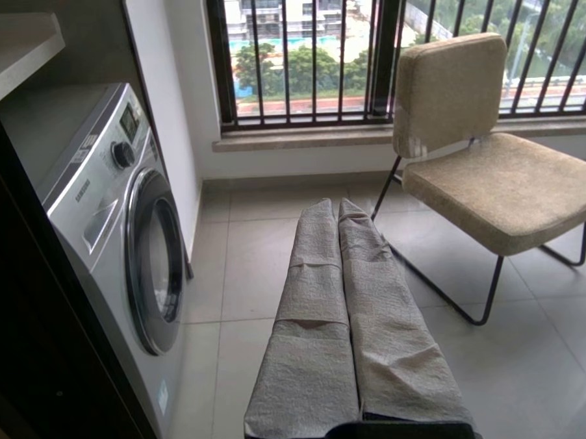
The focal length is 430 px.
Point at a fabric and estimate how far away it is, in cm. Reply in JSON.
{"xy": [514, 190], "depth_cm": 143.1}
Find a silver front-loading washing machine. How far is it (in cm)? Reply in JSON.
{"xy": [78, 128], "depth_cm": 87.1}
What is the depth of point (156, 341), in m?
0.973
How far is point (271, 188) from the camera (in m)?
2.139
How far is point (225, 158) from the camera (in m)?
2.021
